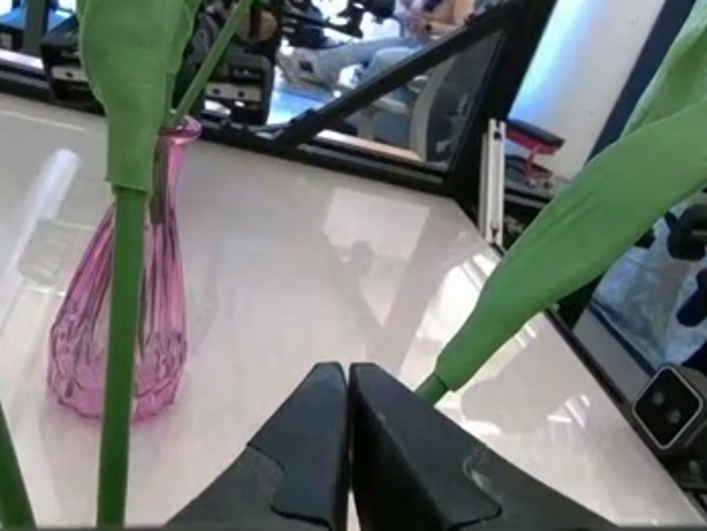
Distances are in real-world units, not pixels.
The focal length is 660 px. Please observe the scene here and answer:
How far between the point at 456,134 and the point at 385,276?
0.305 meters

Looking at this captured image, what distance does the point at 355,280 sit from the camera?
0.542 metres

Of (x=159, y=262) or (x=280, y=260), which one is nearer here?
(x=159, y=262)

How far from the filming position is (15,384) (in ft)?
1.019

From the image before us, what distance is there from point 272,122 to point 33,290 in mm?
443

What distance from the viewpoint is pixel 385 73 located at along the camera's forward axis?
74.9 cm

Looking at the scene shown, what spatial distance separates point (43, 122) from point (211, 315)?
1.105 ft

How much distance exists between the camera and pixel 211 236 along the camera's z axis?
528 millimetres

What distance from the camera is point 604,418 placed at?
473mm

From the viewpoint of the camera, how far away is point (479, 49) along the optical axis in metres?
0.778

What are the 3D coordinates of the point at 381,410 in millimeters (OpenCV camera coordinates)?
(3, 19, 86)

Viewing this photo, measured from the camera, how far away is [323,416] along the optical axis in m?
0.083

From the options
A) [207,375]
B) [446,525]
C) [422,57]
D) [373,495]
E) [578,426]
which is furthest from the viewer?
[422,57]

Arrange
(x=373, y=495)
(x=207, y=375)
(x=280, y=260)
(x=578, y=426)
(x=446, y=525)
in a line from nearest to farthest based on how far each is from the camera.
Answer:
(x=446, y=525) < (x=373, y=495) < (x=207, y=375) < (x=578, y=426) < (x=280, y=260)

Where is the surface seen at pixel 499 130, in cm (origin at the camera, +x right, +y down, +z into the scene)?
(16.4, -15.4, 77.7)

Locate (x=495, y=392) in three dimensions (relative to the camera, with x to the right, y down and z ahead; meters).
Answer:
(0.095, 0.087, 0.458)

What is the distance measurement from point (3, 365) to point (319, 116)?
511mm

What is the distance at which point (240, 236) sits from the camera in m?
0.545

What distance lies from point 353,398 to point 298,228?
1.690 ft

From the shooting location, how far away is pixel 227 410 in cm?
34.9

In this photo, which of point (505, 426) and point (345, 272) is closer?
point (505, 426)

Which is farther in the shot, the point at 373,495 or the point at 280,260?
the point at 280,260

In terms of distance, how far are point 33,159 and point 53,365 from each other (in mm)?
290
